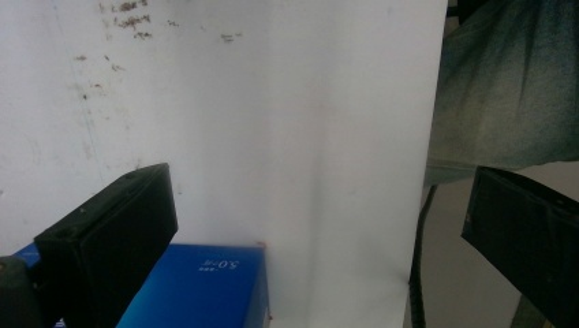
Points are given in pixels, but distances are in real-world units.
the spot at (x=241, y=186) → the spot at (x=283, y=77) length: 105 mm
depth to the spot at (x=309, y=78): 235 mm
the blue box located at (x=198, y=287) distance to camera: 241 mm
